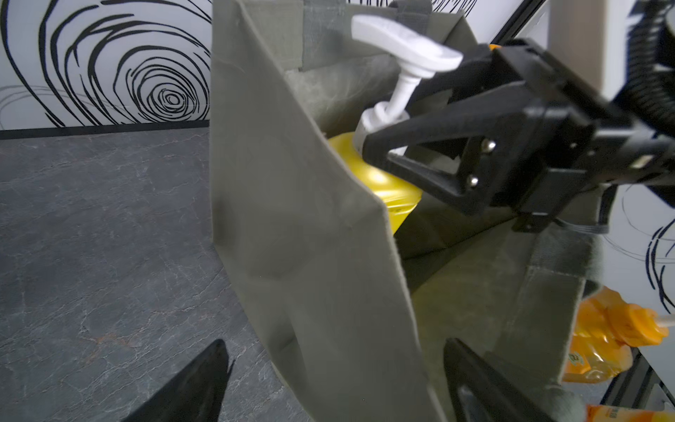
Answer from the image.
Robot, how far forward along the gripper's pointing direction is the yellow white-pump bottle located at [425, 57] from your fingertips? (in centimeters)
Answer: Estimated 6.9 centimeters.
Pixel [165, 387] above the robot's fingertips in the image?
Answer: Nope.
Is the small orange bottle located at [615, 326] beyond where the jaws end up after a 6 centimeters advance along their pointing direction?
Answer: yep
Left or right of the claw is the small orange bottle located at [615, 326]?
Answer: right
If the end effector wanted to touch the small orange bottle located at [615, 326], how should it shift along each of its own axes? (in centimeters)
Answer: Go 28.1 centimeters right, 11.3 centimeters down and 10.0 centimeters forward.
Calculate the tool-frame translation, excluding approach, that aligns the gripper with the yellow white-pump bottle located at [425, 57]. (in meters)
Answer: Move 0.043 meters right and 0.099 meters up.
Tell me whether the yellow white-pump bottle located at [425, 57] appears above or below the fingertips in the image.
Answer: In the image, the yellow white-pump bottle located at [425, 57] is above the fingertips.
